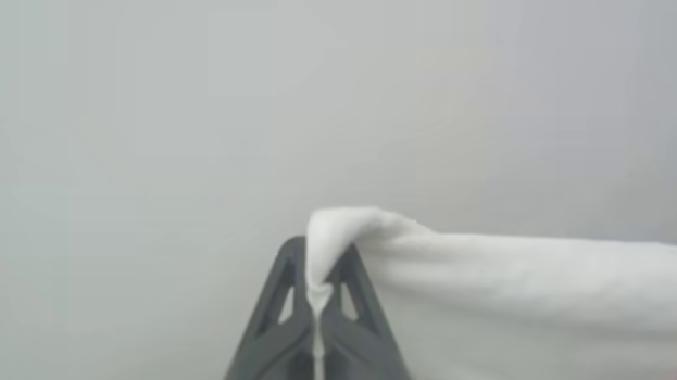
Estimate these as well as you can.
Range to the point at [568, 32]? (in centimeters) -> Roughly 66 cm.
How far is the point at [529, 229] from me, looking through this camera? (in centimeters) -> Depth: 74 cm.
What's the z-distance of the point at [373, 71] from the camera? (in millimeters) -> The depth is 609 mm.
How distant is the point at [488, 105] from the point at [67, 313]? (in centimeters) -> About 56 cm, straight-line.
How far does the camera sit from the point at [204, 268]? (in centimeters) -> The point at [204, 268] sits about 63 cm away.
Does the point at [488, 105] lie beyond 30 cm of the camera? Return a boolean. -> True
